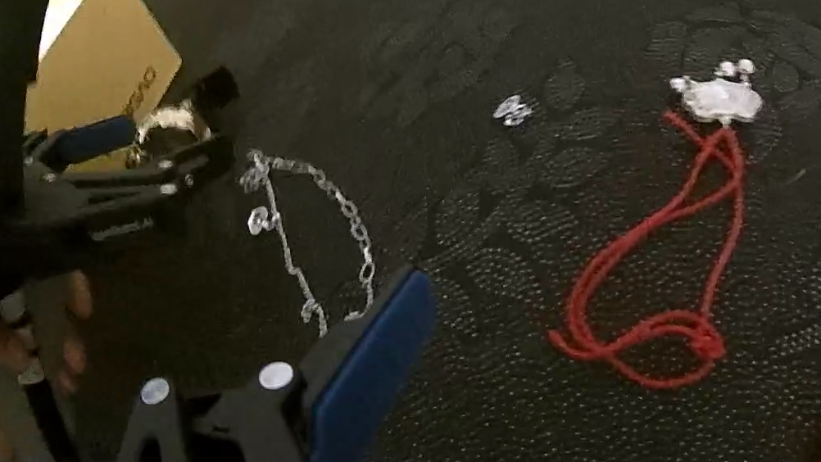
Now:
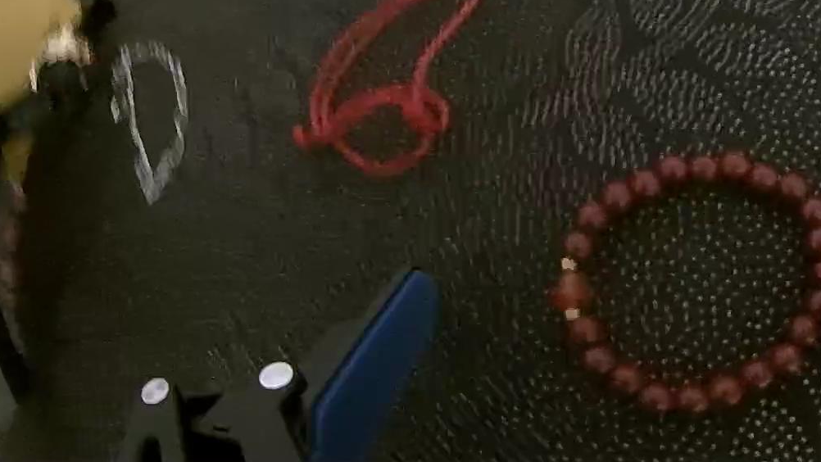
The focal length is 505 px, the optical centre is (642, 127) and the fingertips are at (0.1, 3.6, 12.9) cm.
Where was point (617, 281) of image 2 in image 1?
out of view
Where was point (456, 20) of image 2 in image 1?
[725, 256]
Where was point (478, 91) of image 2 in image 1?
[742, 319]
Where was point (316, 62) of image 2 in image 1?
[555, 257]
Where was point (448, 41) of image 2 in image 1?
[719, 275]
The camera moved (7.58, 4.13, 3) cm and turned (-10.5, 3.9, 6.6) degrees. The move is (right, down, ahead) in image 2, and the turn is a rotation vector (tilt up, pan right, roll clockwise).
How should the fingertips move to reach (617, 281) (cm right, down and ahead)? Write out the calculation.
Same point in image 1: out of view, so can't triangulate
Depth by eye ≈ 11.5 cm
Right of the camera = (x − centre x) × depth / focal length = (617 − 642) × 11.5 / 505 = -0.6 cm
Down from the camera = (y − centre y) × depth / focal length = (281 − 127) × 11.5 / 505 = 3.5 cm
Offset = (right, down, depth) − fingertips = (-0.6, 3.5, 11.5) − (0.1, 3.6, 12.9) = (-0.7, -0.1, -1.4) cm
Would the fingertips close on that exact spot? yes
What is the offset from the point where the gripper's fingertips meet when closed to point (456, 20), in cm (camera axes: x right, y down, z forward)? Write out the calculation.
Same point in image 1: (725, 256)
Lens distortion: small
Corrected for the turn = (725, 256) rotated by (10.5, -3.9, -6.6) degrees = (697, 152)
Disparity in x = 697 − 456 = 241 px
Pixels from centre = 697 − 642 = 55 px
Depth = (focal length × move right − pixels from centre × move ahead) / disparity = (505 × 7.58 − 55 × 3) / 241 = (3827.9 − 165) / 241 = 3662.9 / 241 = 15.2 cm
Right of the camera ≈ -6.0 cm
Down from the camera ≈ -3.4 cm
Offset = (right, down, depth) − fingertips = (-6.0, -3.4, 15.2) − (0.1, 3.6, 12.9) = (-6.1, -7.0, 2.3) cm
Would the fingertips close on that exact spot? no
